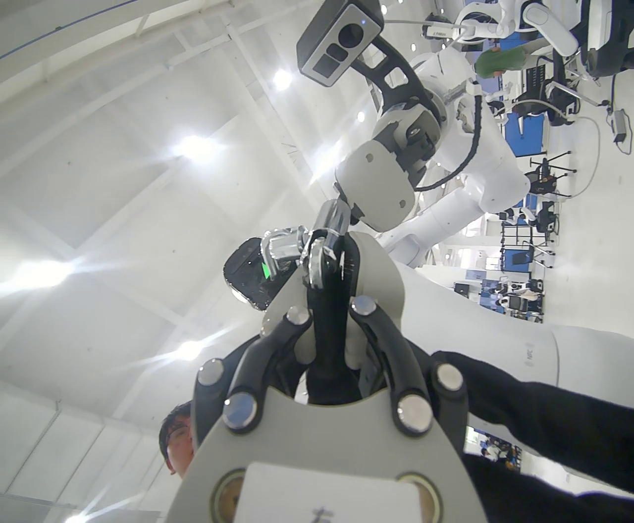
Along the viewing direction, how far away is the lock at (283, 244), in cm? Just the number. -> 12
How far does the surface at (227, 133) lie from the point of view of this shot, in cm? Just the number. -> 360
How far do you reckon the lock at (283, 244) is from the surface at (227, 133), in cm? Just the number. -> 419
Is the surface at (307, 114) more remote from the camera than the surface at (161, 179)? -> yes
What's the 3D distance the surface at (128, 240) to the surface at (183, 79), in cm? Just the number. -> 233
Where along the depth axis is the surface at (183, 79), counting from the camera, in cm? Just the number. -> 307
